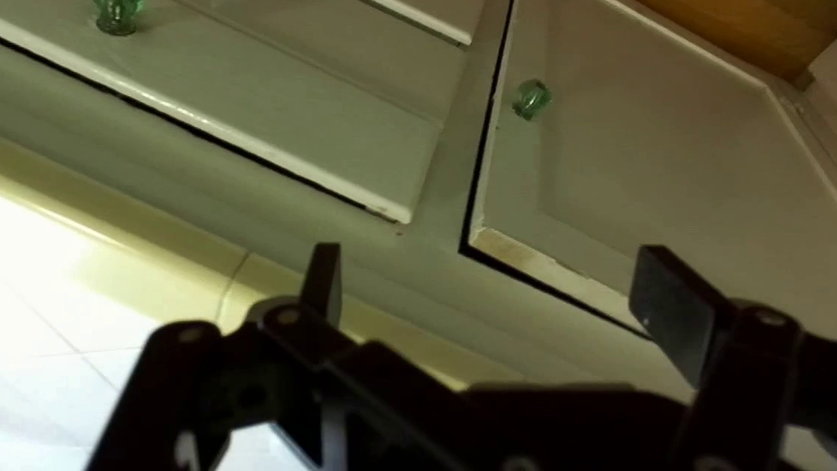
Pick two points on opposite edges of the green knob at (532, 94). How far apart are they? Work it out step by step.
Physical size: about 3.4 cm
Endpoints: (514, 112), (544, 84)
Size in pixels = sqrt((544 - 514)^2 + (112 - 84)^2) = 41 px
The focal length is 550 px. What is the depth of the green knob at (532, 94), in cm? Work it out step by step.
Distance from the camera = focal length * physical size / size in pixels = 550 * 3.4 / 41 = 45.6 cm
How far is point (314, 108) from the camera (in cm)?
37.9
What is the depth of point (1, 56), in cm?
32.0
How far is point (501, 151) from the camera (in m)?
0.417
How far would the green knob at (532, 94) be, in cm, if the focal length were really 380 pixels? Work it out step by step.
Distance from the camera = focal length * physical size / size in pixels = 380 * 3.4 / 41 = 31.5 cm
